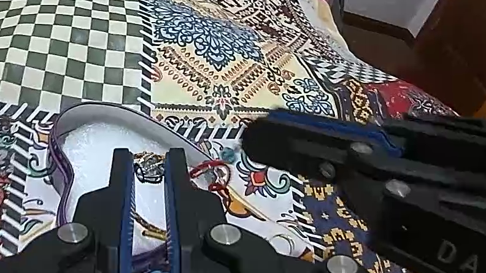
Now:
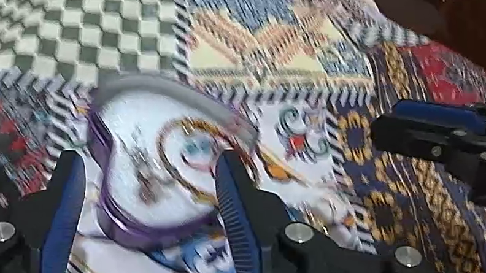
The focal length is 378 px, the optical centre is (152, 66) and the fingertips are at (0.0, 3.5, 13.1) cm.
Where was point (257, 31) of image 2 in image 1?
[222, 67]
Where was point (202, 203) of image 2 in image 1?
[158, 236]
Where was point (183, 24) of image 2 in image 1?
[149, 57]
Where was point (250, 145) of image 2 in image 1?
[209, 181]
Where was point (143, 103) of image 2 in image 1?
[104, 134]
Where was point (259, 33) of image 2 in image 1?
[224, 69]
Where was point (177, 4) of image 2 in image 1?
[144, 37]
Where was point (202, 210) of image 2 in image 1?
[157, 244]
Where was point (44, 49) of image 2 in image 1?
[10, 73]
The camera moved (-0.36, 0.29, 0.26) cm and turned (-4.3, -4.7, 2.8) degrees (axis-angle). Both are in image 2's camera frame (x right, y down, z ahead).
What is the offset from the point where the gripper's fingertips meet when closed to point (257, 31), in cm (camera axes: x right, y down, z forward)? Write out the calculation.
Same point in image 1: (222, 67)
Lens distortion: small
With the camera's turn undone = (222, 67) rotated by (4.3, 4.7, -2.8) degrees = (254, 34)
Shift in x = 254 - 257 = -3 px, too small to triangulate
Depth by eye ≈ 30.1 cm
Right of the camera ≈ 8.6 cm
Down from the camera ≈ -2.9 cm
Offset = (right, down, depth) - fingertips = (8.6, -2.9, 30.1) - (0.0, 3.5, 13.1) = (8.6, -6.4, 17.0) cm
Between the fingers? no
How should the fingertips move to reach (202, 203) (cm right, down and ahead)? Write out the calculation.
Same point in image 1: (158, 236)
Lens distortion: too large to triangulate
Depth by eye ≈ 17.9 cm
Right of the camera ≈ 2.5 cm
Down from the camera ≈ 6.9 cm
Offset = (right, down, depth) - fingertips = (2.5, 6.9, 17.9) - (0.0, 3.5, 13.1) = (2.5, 3.4, 4.8) cm
Between the fingers? no
